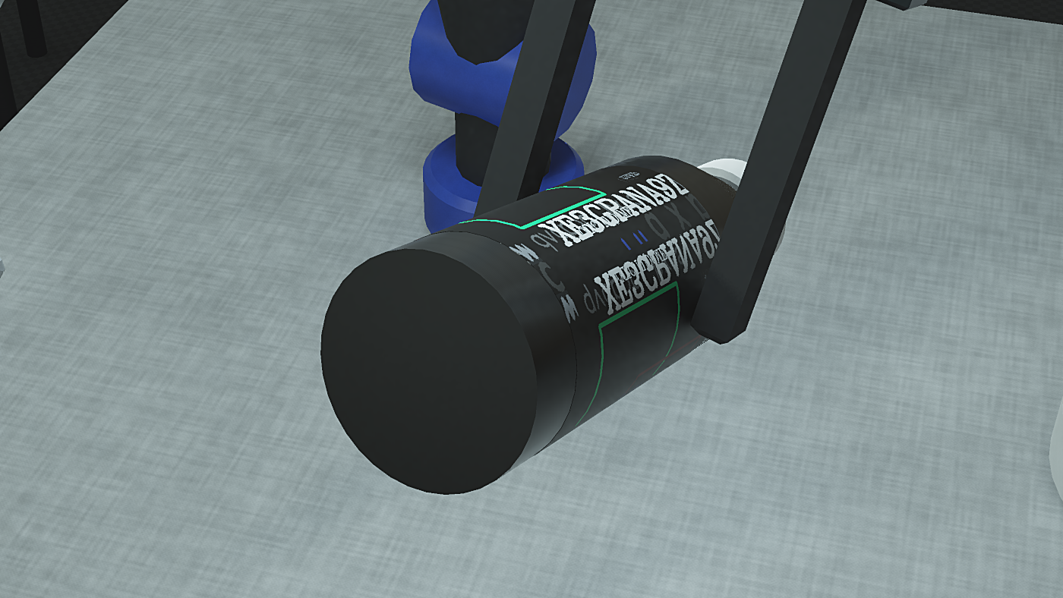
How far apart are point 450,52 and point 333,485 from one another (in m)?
0.211

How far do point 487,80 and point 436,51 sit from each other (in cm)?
3.0

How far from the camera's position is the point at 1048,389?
29.62 inches

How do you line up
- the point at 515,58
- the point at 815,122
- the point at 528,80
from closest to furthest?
the point at 815,122
the point at 528,80
the point at 515,58

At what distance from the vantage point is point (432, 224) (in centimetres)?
82.8

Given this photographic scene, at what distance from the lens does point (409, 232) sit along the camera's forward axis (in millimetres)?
841

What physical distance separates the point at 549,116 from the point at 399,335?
3.08 inches

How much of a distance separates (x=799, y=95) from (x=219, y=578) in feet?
1.334

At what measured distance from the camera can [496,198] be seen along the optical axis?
1.196 feet

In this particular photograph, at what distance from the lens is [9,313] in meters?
0.787

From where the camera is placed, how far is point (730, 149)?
0.904 metres

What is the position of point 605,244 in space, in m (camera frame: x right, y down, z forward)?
(0.014, -0.011, 0.324)

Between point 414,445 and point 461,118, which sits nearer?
point 414,445

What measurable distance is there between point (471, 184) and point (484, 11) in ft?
0.348

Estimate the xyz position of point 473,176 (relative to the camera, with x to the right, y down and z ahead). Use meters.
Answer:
(-0.028, -0.060, 0.812)

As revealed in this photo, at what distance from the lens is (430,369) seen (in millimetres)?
300

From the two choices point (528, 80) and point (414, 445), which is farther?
point (528, 80)

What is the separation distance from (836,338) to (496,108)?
0.193 m

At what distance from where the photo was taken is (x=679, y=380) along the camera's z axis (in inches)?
29.71

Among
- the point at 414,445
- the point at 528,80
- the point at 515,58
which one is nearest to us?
the point at 414,445

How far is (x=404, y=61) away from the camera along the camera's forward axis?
3.193 feet

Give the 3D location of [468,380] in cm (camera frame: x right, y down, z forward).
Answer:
(-1.1, 1.5, 29.6)
